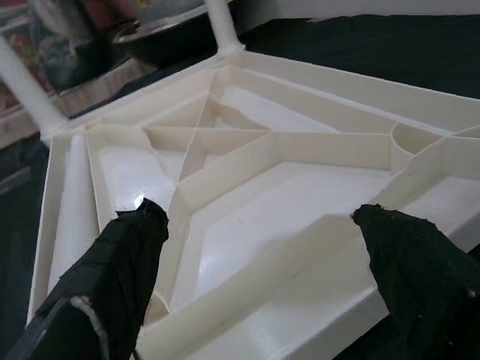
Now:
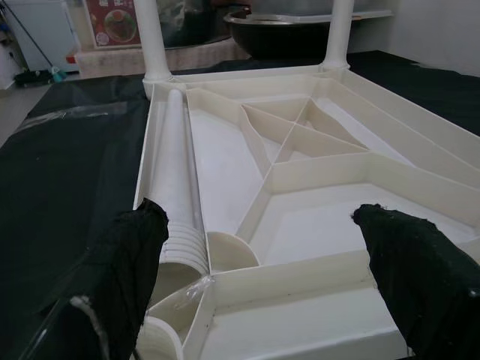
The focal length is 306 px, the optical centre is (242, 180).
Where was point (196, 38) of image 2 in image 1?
[97, 69]
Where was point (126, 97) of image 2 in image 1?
[30, 161]
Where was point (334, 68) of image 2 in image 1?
[230, 53]
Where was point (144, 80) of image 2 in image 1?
[42, 137]
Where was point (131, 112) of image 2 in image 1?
[38, 176]
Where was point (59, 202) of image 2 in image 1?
out of view
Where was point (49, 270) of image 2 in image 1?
out of view
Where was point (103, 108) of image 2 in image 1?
[8, 182]
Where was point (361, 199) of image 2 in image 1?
[280, 182]
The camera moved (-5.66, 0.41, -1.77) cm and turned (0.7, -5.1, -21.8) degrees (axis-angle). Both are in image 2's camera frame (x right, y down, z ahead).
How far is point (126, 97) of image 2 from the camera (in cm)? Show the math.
Same point in image 1: (30, 161)
Lens distortion: small
Without the rotation = (30, 161) rotated by (-0.7, 5.1, 21.8) degrees = (88, 97)
Shift in x = 88 − 126 = -38 px
Pixels from centre = 88 − 242 = -154 px
Depth = (focal length × move right − pixels from centre × move ahead) / shift = (306 × (-5.66) − (-154) × (-1.77)) / (-38) = (-1731.96 − 272.58) / (-38) = -2004.54 / (-38) = 52.8 cm
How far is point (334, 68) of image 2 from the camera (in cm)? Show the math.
Same point in image 1: (230, 53)
Lens distortion: small
Without the rotation = (230, 53) rotated by (-0.7, 5.1, 21.8) degrees = (304, 66)
Shift in x = 304 − 334 = -30 px
Pixels from centre = 304 − 242 = 62 px
Depth = (focal length × move right − pixels from centre × move ahead) / shift = (306 × (-5.66) − 62 × (-1.77)) / (-30) = (-1731.96 − (-109.74)) / (-30) = -1622.22 / (-30) = 54.1 cm
